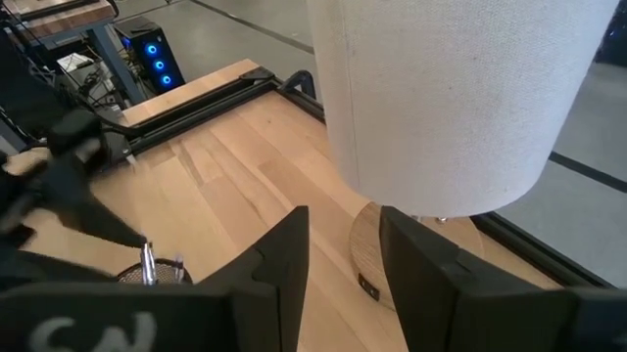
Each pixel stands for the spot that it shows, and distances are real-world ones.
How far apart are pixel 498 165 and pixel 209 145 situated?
505 mm

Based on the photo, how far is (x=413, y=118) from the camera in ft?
0.520

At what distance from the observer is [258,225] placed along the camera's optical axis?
0.436 m

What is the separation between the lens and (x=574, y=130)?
6.219 ft

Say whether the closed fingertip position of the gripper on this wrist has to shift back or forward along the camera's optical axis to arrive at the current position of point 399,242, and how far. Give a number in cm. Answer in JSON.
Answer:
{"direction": "back", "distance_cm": 2.3}

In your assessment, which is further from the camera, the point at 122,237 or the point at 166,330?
the point at 122,237

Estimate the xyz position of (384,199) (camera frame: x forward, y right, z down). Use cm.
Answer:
(21.0, 4.8, 1.6)

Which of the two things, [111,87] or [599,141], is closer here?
[599,141]

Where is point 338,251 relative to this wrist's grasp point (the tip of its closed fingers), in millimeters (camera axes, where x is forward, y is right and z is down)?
(283, 23, 75)

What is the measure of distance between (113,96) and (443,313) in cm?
308.7

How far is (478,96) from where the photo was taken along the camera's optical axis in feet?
0.466

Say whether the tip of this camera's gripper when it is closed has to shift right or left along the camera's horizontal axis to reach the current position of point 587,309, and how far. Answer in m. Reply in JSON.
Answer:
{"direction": "right", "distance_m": 0.020}

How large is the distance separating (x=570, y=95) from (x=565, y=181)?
1.916m

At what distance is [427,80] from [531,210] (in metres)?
1.752

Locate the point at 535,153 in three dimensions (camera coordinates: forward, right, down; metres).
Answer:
(0.172, 0.122, -0.013)

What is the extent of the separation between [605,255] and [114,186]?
1800 millimetres

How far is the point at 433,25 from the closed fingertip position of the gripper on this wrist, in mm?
89

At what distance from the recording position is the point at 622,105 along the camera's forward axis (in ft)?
6.604

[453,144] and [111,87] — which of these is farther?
[111,87]

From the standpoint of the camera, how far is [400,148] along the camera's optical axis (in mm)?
175

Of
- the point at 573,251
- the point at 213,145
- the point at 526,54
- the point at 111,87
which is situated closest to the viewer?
the point at 526,54

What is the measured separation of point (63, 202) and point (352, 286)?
0.914 ft

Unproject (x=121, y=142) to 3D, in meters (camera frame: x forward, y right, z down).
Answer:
(0.575, -0.344, -0.061)

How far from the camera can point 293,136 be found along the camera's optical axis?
569 millimetres

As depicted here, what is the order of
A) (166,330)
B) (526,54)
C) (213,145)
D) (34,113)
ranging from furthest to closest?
(213,145) → (34,113) → (526,54) → (166,330)

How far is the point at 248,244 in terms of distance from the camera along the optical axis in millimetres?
415

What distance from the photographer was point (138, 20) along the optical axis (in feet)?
9.290
